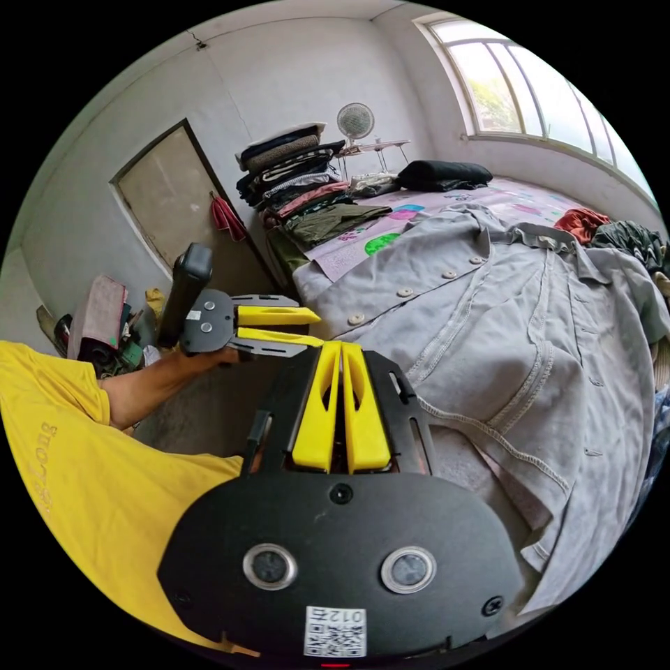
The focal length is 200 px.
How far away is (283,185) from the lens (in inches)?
25.00

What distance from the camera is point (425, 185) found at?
80.1 cm

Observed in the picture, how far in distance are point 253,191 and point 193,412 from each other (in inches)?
64.80

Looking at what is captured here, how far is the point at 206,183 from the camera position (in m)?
1.100

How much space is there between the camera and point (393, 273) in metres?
0.315

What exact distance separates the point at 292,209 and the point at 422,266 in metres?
0.681

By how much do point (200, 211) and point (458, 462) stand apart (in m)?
2.080

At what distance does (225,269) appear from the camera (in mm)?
1654

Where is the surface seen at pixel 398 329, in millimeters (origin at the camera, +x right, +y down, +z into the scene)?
(79, -15, 241)

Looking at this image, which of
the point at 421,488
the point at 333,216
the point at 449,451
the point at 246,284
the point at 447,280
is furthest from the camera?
the point at 246,284

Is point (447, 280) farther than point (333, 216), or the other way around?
point (333, 216)

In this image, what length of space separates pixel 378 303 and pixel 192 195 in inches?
75.43

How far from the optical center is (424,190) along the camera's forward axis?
829mm

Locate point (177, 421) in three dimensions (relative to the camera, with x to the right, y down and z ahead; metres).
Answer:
(-1.411, 0.720, 1.316)

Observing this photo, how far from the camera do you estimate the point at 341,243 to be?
0.528 m

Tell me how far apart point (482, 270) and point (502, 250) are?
0.371ft

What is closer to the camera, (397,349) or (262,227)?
(397,349)

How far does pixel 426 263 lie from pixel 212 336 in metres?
0.345

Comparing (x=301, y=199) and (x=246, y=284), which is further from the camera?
(x=246, y=284)

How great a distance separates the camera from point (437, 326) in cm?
22.6

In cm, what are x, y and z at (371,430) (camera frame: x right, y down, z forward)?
(1.3, 3.3, 6.7)

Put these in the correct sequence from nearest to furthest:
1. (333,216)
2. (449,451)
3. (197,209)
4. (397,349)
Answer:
(449,451)
(397,349)
(333,216)
(197,209)

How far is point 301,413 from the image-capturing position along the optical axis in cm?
7.3
